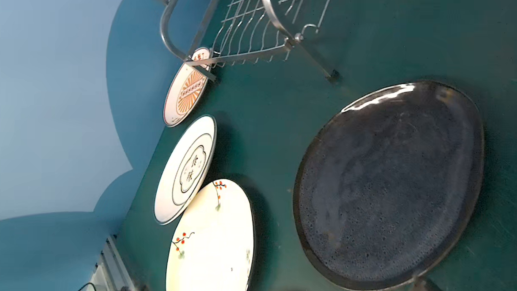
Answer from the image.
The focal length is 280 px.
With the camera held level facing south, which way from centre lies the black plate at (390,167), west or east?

West.

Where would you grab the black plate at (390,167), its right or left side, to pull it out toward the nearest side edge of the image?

Right.

